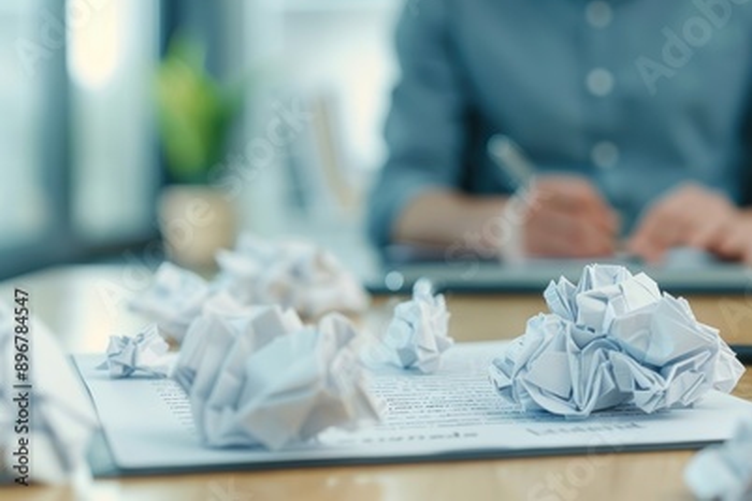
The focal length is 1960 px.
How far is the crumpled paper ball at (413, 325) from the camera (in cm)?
70.1
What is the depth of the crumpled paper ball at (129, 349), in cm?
67.6
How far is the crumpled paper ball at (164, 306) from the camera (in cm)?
82.0
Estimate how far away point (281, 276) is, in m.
0.929
